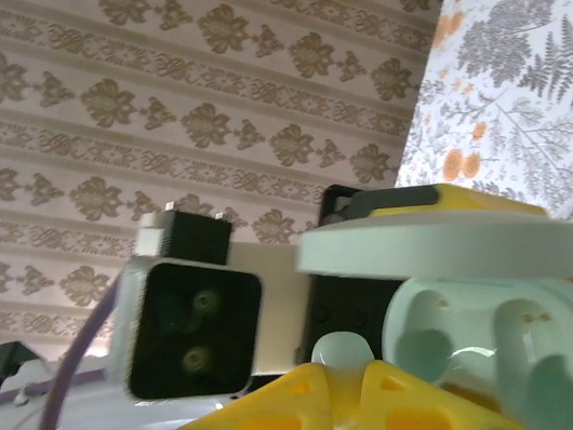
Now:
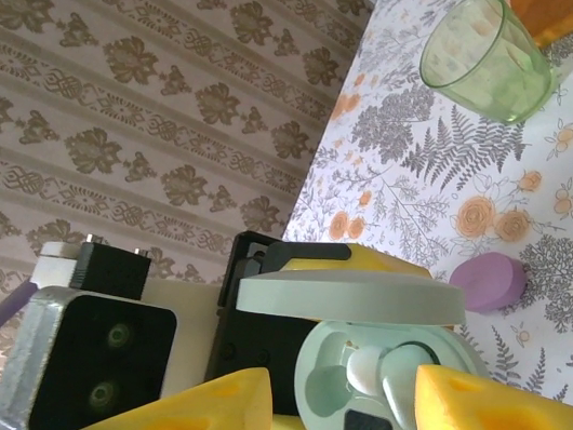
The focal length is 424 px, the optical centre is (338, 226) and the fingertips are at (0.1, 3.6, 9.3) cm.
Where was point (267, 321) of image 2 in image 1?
[359, 280]
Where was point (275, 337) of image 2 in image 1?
[371, 297]
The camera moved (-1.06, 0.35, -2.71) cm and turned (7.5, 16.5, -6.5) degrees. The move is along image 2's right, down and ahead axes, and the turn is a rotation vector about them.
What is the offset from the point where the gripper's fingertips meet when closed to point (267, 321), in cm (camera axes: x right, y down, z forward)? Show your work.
In image 1: (359, 280)
Lens distortion: small
Corrected for the turn = (359, 280) rotated by (-7.5, -16.5, 6.5) degrees = (224, 335)
Disparity in x = 224 − 267 = -43 px
Pixels from centre = 224 − 338 = -114 px
Depth = (focal length × move right − pixels from centre × move ahead) ÷ disparity = (424 × (-1.06) − (-114) × (-2.71)) ÷ (-43) = (-449.44 − 308.94) ÷ (-43) = -758.38 ÷ (-43) = 17.6 cm
Right of the camera = (x − centre x) × depth ÷ focal length = (267 − 338) × 17.6 ÷ 424 = -2.9 cm
Down from the camera = (y − centre y) × depth ÷ focal length = (321 − 226) × 17.6 ÷ 424 = 3.9 cm
From the fingertips = (right, down, depth) − fingertips = (-2.9, 3.9, 17.6) − (0.1, 3.6, 9.3) = (-3.0, 0.3, 8.3) cm
Between the fingers? no
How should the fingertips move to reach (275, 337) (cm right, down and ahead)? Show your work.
In image 1: (371, 297)
Lens distortion: small
Corrected for the turn = (371, 297) rotated by (-7.5, -16.5, 6.5) degrees = (234, 355)
Disparity in x = 234 − 275 = -41 px
Pixels from centre = 234 − 338 = -104 px
Depth = (focal length × move right − pixels from centre × move ahead) ÷ disparity = (424 × (-1.06) − (-104) × (-2.71)) ÷ (-41) = (-449.44 − 281.84) ÷ (-41) = -731.28 ÷ (-41) = 17.8 cm
Right of the camera = (x − centre x) × depth ÷ focal length = (275 − 338) × 17.8 ÷ 424 = -2.6 cm
Down from the camera = (y − centre y) × depth ÷ focal length = (337 − 226) × 17.8 ÷ 424 = 4.7 cm
From the fingertips = (right, down, depth) − fingertips = (-2.6, 4.7, 17.8) − (0.1, 3.6, 9.3) = (-2.7, 1.1, 8.5) cm
Between the fingers? no
